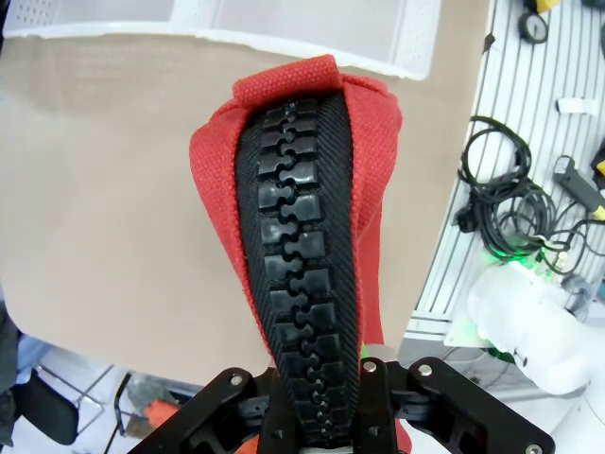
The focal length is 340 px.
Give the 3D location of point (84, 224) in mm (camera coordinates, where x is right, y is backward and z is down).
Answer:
(-264, -354, -10)

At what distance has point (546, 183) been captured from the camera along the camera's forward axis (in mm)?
511

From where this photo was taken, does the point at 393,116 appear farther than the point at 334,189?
Yes

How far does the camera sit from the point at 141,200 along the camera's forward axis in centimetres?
35.0

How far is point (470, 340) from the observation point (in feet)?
1.937

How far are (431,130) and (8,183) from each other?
1.737ft

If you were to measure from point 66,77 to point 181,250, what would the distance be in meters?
0.249

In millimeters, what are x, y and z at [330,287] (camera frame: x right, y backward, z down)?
(5, -70, 11)

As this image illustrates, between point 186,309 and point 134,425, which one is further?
point 134,425

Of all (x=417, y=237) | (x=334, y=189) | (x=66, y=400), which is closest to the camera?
(x=334, y=189)

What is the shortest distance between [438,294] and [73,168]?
58.7 centimetres

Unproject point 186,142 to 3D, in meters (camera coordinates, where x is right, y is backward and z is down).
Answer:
(-0.122, -0.334, -0.094)

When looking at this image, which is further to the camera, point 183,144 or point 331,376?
point 183,144

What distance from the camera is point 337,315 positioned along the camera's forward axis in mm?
72

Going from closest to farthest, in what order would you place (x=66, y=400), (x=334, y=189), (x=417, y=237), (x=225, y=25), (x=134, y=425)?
(x=334, y=189)
(x=225, y=25)
(x=417, y=237)
(x=66, y=400)
(x=134, y=425)

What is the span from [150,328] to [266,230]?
1.324ft

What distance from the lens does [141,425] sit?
4.879 ft

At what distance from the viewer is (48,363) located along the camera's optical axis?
1517 millimetres

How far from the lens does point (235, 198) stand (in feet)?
0.261

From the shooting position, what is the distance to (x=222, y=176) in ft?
0.266

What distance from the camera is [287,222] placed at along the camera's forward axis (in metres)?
0.069

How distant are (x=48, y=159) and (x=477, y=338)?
0.755 metres

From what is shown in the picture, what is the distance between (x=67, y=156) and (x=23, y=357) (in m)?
1.364
